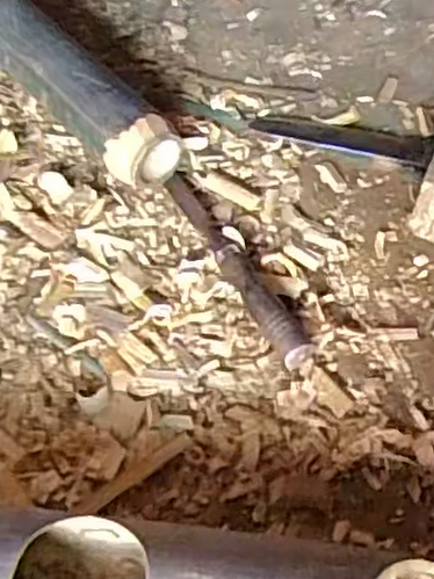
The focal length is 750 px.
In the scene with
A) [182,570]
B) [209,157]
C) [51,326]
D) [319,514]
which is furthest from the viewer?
[209,157]

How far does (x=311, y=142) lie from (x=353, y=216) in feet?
0.284

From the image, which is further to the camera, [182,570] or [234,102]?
[234,102]

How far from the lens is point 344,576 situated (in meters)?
0.417

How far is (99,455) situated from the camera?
1.703 feet

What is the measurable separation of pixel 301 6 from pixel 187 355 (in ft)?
1.343

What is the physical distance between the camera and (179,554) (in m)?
0.428

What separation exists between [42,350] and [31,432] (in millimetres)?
61

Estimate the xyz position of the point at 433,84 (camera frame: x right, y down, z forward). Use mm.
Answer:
(206, -195, 694)

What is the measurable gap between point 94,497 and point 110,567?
0.150ft

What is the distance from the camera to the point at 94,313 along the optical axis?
575 mm

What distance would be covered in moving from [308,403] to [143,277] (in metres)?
0.161

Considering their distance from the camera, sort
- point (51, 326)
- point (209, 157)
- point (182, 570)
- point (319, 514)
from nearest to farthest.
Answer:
point (182, 570) → point (319, 514) → point (51, 326) → point (209, 157)

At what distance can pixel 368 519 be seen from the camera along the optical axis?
1.645 ft

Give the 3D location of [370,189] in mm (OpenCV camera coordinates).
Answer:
(131, -86, 632)

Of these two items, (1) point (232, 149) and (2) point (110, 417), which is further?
(1) point (232, 149)

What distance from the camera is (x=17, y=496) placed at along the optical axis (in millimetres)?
508

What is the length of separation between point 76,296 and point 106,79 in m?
0.186

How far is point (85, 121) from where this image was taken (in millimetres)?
612

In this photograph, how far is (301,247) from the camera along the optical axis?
0.598 m

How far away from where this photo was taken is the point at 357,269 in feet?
1.948

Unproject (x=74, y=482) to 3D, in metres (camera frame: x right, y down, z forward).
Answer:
(-0.094, 0.126, 0.511)
